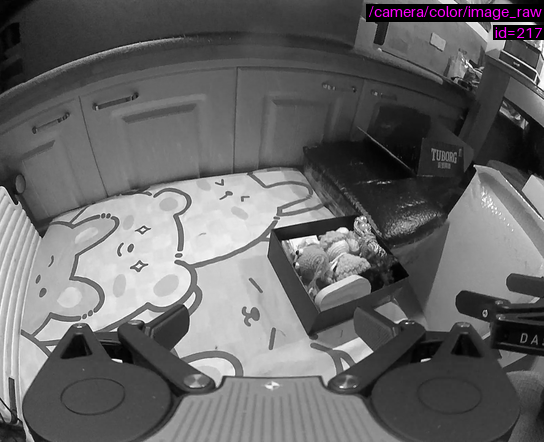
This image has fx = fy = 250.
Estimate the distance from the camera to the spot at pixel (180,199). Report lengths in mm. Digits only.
583
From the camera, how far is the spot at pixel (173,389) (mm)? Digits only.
59
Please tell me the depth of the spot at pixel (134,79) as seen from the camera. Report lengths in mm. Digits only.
378
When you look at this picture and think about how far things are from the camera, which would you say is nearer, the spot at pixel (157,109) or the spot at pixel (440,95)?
spot at pixel (157,109)
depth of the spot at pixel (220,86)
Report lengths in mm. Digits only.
478
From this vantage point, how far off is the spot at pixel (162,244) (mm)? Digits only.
487
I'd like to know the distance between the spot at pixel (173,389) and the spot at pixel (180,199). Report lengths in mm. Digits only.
581
